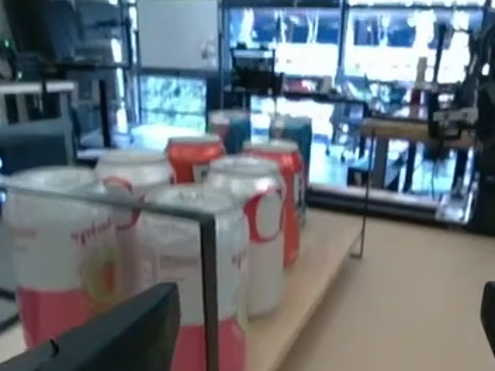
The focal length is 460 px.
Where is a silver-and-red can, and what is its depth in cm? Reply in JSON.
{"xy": [193, 151], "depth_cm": 43.8}
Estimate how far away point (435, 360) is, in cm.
41.5
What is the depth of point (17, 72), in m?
2.28
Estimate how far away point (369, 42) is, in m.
3.24
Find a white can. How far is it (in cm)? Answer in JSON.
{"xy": [246, 176], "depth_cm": 32.8}
